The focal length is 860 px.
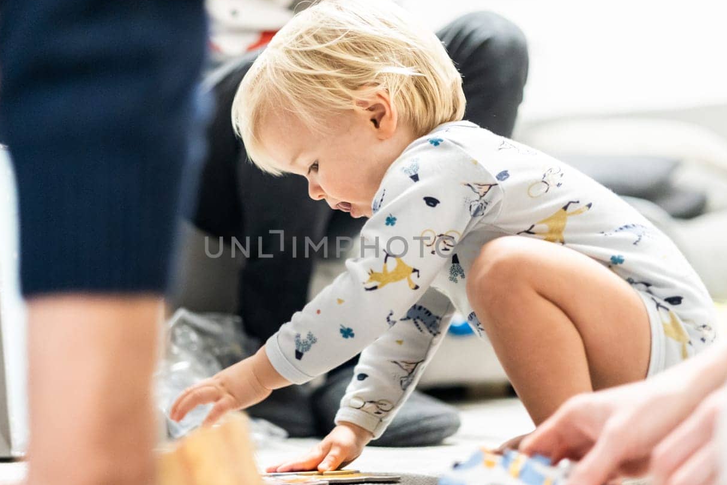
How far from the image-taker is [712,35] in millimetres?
2700

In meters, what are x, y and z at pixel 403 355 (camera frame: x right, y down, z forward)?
(0.05, 0.13, 0.99)

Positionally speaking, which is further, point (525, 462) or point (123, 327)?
point (525, 462)

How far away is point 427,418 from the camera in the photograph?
117 cm

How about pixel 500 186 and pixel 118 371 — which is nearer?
pixel 118 371

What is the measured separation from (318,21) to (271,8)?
52 cm

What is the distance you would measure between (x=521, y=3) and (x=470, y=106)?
1832mm

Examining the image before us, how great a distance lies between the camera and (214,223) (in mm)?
1495

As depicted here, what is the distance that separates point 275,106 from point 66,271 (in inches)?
27.4

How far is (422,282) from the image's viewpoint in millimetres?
813

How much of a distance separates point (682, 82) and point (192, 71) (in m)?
2.68

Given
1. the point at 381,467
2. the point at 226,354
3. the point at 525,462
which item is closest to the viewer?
the point at 525,462

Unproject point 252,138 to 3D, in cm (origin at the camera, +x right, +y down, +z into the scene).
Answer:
(-13, -12, 103)

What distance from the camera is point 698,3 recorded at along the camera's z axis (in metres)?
2.68

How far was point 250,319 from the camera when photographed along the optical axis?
138 centimetres

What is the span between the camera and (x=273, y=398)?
4.12 ft

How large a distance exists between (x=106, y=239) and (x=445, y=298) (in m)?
0.74

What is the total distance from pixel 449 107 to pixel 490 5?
6.52 feet

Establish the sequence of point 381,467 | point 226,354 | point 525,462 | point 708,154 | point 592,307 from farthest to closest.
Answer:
point 708,154 > point 226,354 > point 381,467 > point 592,307 > point 525,462

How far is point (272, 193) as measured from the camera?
51.2 inches

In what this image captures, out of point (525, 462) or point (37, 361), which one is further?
point (525, 462)

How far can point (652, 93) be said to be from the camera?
2797 millimetres

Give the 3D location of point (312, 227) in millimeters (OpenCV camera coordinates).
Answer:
(-79, -23, 1326)
